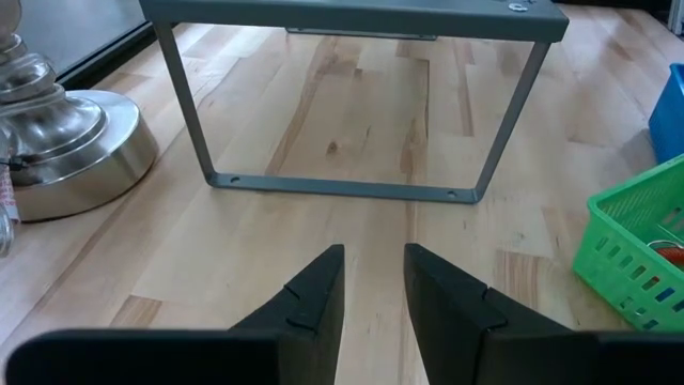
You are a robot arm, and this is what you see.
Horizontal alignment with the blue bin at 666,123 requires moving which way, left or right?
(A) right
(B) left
(A) right
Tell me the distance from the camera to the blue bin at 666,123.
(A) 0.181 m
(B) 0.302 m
(B) 0.302 m
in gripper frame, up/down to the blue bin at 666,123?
Up by 0.012 m.
